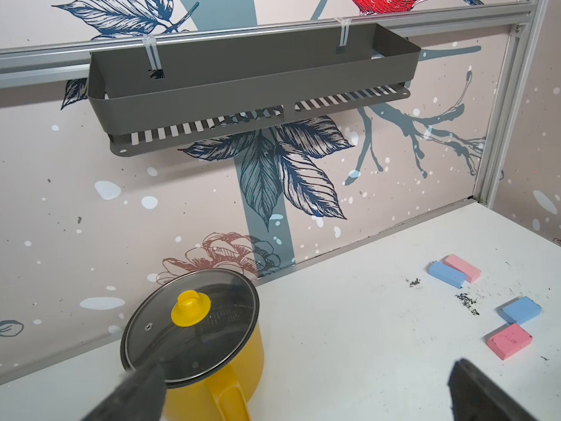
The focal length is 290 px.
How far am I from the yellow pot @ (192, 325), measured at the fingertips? Something like 312 mm.
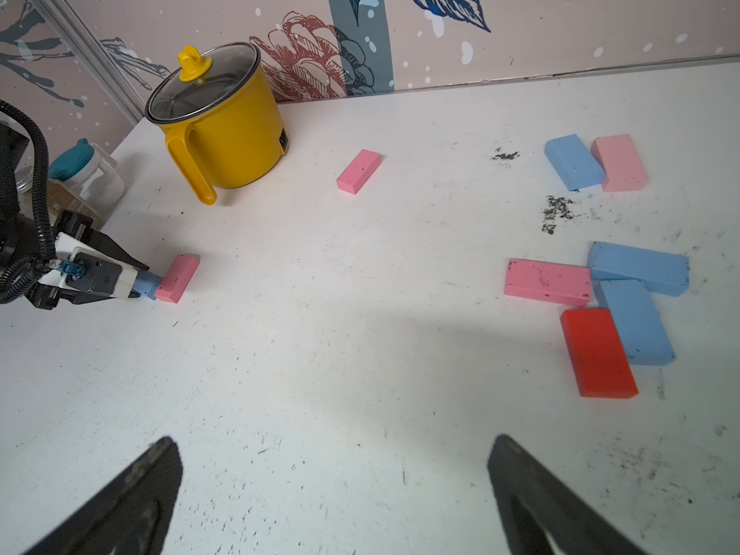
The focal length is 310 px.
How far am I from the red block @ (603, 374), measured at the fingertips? Something like 232 mm.
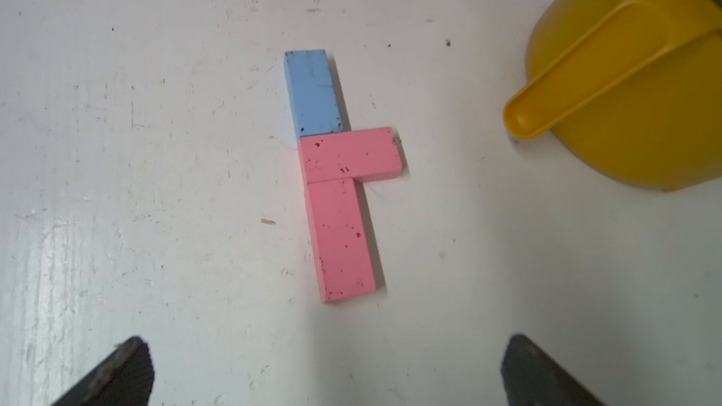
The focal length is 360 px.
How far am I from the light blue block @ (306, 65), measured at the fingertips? Something like 177 mm.
